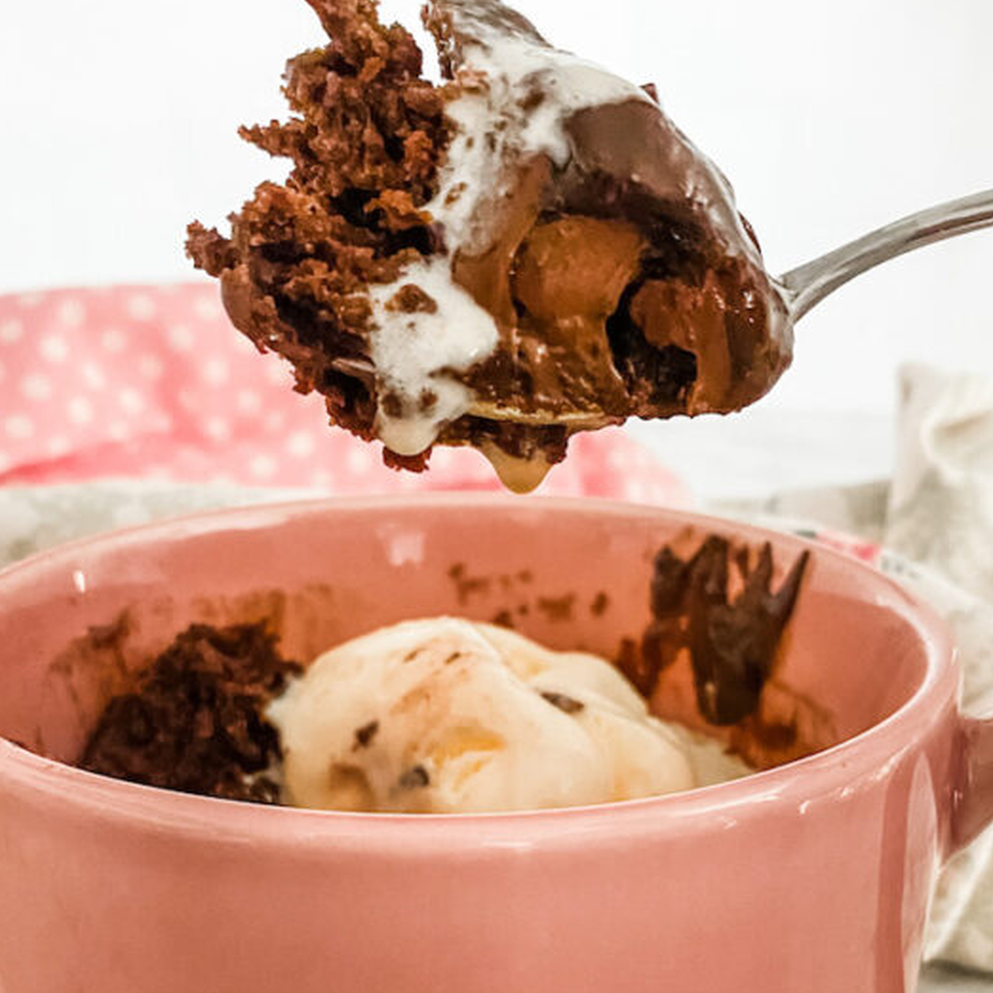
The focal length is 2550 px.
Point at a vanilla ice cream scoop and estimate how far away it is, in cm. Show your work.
Pixel: (474, 725)
Edge pixels: (269, 714), (748, 769)
Apparent size = √((748 - 269)² + (769 - 714)²) = 482 px
Physical size ≈ 5.3 cm
Depth = focal length × physical size / apparent size = 2550 × 5.3 / 482 = 28.0 cm
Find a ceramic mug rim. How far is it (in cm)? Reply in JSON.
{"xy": [404, 828], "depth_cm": 21.7}
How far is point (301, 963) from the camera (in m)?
0.219
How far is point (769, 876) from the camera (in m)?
0.225
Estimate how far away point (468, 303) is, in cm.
24.7
